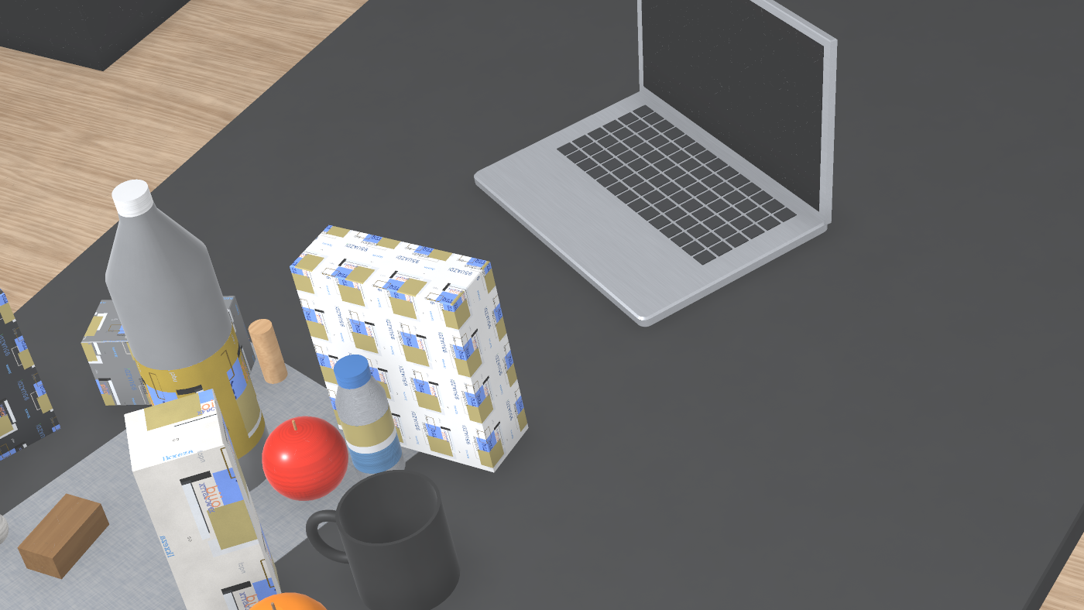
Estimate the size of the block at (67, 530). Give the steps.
Actual size ≈ 7.7 cm
Endpoints: (33, 570), (93, 501)
Size in pixels = √((93 − 33)² + (570 − 501)²) = 91 px
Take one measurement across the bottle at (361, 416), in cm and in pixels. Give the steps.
Actual size ≈ 4.3 cm
Endpoints: (341, 422), (389, 408)
Size in pixels = √((389 − 341)² + (422 − 408)²) = 50 px
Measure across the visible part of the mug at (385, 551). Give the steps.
Actual size ≈ 9.2 cm
Endpoints: (353, 574), (444, 511)
Size in pixels = √((444 − 353)² + (574 − 511)²) = 111 px
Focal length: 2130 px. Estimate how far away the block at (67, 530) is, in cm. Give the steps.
Distance from the camera = focal length × actual size ÷ size in pixels = 2130 × 7.7 ÷ 91 = 180.2 cm
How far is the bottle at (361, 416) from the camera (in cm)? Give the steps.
Distance from the camera = focal length × actual size ÷ size in pixels = 2130 × 4.3 ÷ 50 = 183.2 cm
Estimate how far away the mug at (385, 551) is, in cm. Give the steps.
Distance from the camera = focal length × actual size ÷ size in pixels = 2130 × 9.2 ÷ 111 = 176.5 cm
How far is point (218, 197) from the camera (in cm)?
225.8
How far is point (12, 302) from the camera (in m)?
3.295
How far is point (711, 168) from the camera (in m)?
2.129
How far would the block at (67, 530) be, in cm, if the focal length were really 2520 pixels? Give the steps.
Distance from the camera = focal length × actual size ÷ size in pixels = 2520 × 7.7 ÷ 91 = 213.2 cm
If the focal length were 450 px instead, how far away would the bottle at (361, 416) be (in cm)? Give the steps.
Distance from the camera = focal length × actual size ÷ size in pixels = 450 × 4.3 ÷ 50 = 38.7 cm
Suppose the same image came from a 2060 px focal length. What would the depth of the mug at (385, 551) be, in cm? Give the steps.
Distance from the camera = focal length × actual size ÷ size in pixels = 2060 × 9.2 ÷ 111 = 170.7 cm
